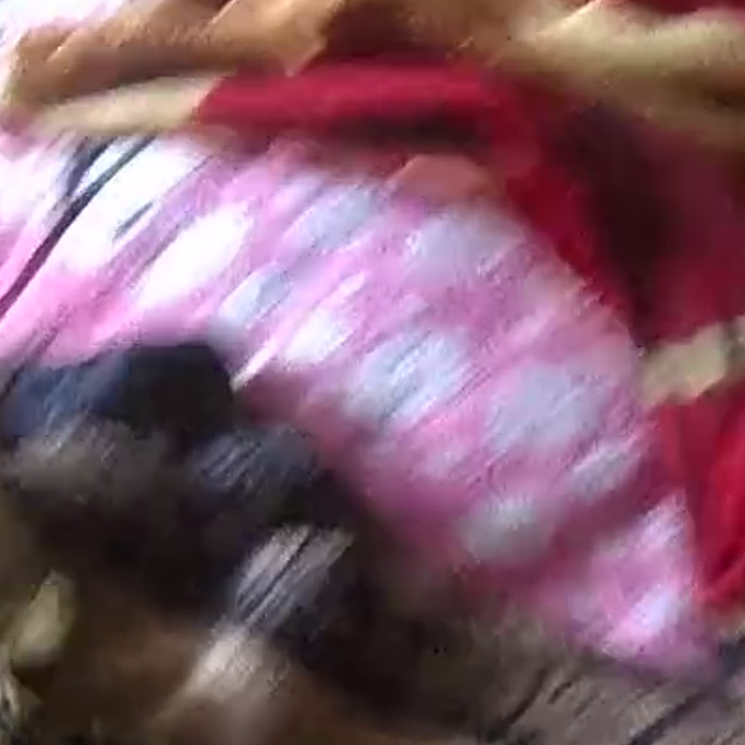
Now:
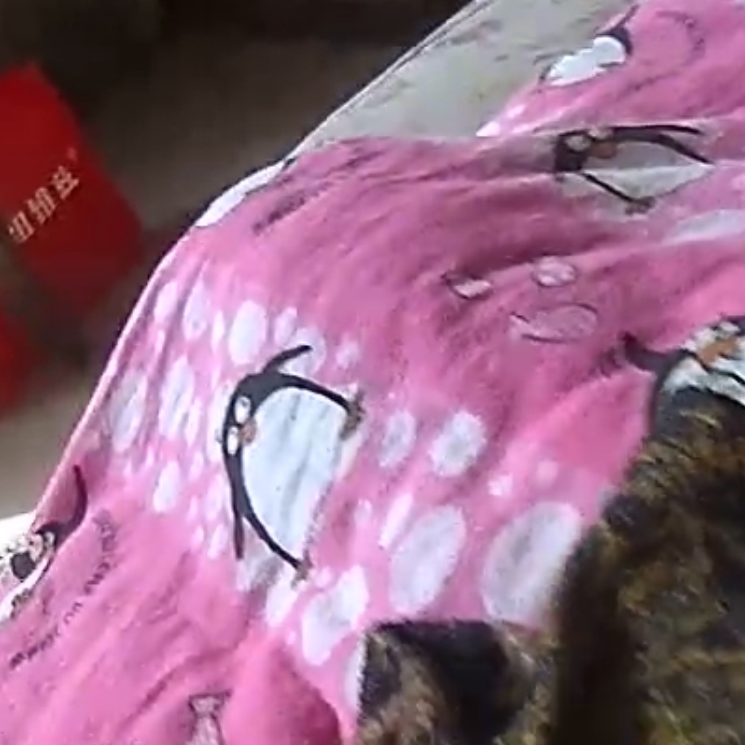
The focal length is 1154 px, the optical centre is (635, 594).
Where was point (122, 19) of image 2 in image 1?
out of view
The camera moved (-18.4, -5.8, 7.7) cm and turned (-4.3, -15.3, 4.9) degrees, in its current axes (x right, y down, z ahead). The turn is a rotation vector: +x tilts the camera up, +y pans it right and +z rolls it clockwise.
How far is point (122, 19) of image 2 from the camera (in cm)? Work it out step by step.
In image 1: out of view, so can't triangulate
Depth ≈ 188.2 cm
